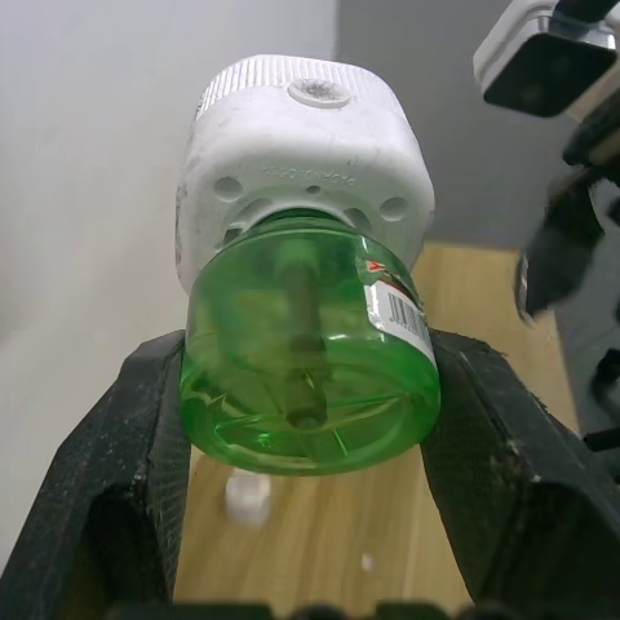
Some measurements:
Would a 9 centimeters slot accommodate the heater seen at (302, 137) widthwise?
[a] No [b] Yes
b
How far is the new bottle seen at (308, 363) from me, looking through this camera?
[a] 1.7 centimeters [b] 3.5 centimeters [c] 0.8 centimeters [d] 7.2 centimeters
d
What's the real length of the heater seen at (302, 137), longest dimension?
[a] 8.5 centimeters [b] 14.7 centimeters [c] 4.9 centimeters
a
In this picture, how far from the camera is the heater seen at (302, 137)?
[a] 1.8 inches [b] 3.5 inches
b
